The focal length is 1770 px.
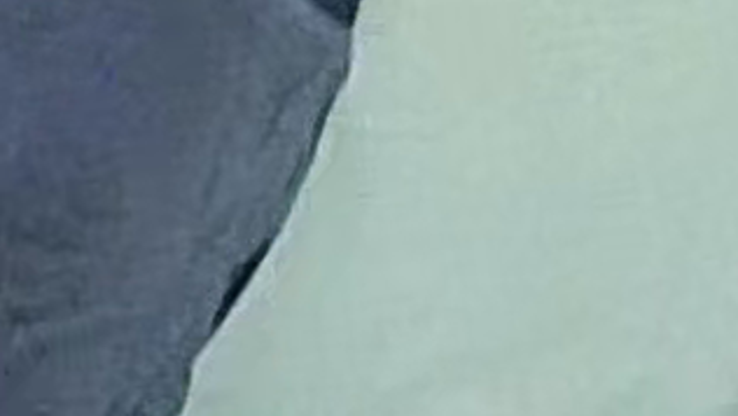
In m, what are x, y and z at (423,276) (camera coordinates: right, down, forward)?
(0.029, 0.037, 0.964)

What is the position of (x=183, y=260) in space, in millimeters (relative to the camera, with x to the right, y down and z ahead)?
(-95, 27, 904)

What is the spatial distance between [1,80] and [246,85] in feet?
0.406

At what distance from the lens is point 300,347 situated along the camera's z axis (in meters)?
0.953

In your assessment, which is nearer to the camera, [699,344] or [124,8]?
[124,8]

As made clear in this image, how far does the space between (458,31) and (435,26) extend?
13 mm

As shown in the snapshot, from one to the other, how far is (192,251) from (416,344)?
139 mm

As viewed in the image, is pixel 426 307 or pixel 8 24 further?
pixel 426 307

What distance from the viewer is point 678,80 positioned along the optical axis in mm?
983

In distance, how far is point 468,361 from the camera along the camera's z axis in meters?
0.967

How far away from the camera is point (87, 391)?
2.963ft

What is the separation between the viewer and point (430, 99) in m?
0.965

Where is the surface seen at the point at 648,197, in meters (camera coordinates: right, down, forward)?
(0.152, -0.006, 0.982)

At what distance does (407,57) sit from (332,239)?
4.21 inches

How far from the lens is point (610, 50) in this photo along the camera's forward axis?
0.979 metres

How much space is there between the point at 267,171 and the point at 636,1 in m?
0.231

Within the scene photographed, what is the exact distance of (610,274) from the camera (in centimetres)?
98.0

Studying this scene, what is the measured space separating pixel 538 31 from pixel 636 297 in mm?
155

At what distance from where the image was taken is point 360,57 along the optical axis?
95.7 centimetres

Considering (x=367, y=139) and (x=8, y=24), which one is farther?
(x=367, y=139)

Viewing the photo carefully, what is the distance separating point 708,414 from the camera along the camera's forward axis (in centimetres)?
98.1
